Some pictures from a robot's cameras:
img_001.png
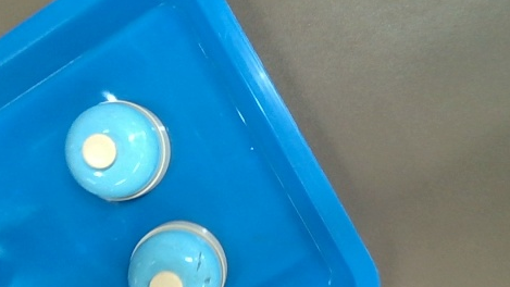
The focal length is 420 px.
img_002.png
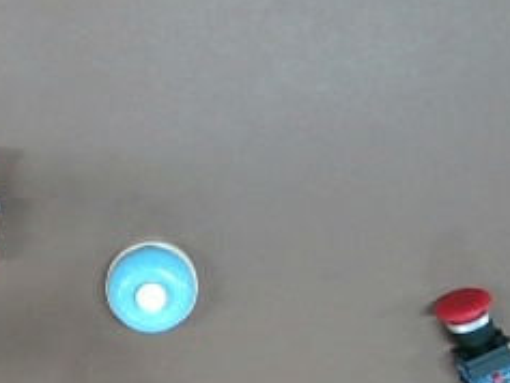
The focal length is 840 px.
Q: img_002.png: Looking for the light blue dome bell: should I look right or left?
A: left
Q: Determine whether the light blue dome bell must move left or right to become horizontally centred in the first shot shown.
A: right
